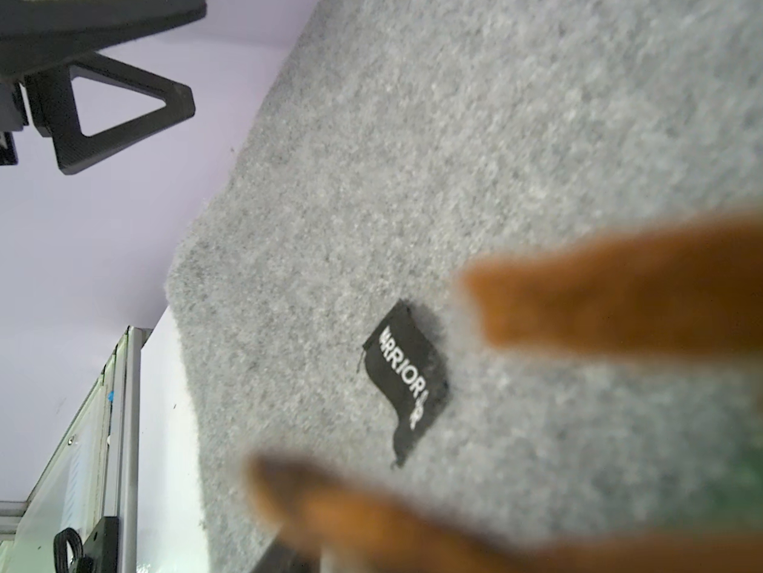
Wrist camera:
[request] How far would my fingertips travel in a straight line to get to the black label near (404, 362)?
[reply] around 4.0 cm
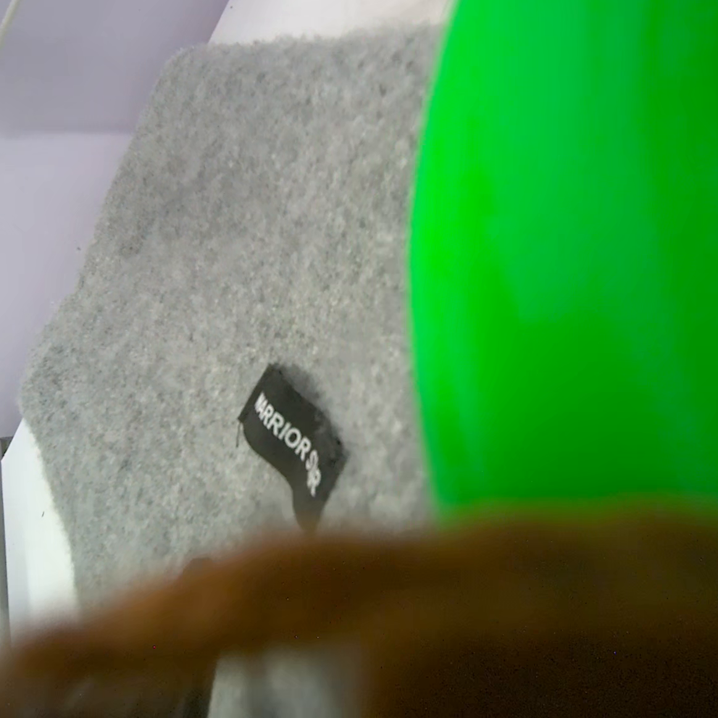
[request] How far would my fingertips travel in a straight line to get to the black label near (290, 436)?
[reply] around 3.5 cm
